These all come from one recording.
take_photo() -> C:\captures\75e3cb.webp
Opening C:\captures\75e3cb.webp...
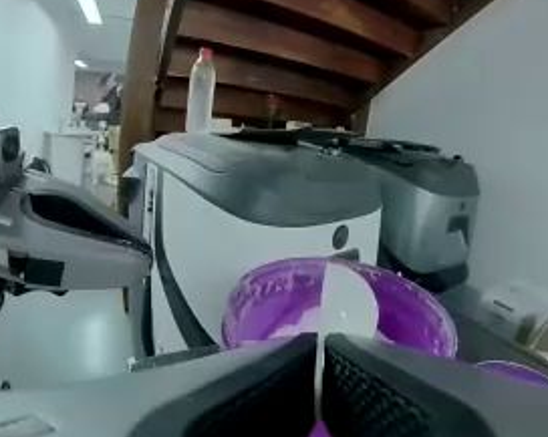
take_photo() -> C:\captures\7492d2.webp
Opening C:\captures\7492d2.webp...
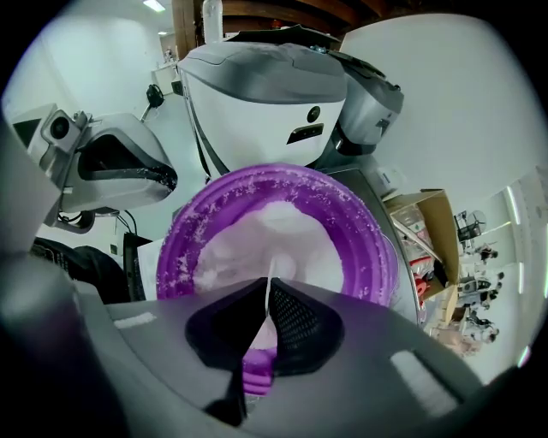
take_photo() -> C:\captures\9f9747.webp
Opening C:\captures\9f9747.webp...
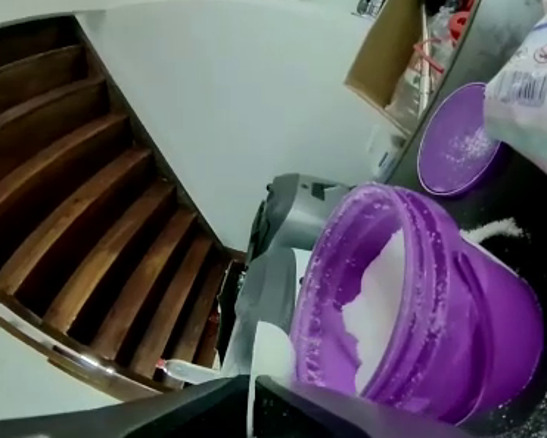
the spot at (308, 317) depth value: 21.0 centimetres.
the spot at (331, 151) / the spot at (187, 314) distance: 145.9 centimetres.
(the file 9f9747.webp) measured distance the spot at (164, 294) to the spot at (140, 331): 30.4 centimetres.
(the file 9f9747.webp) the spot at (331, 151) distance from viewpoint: 132.3 centimetres.
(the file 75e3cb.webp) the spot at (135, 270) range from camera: 19.1 centimetres.
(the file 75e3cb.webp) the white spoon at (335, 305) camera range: 13.1 centimetres.
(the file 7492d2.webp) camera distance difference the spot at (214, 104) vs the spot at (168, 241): 16.7 centimetres.
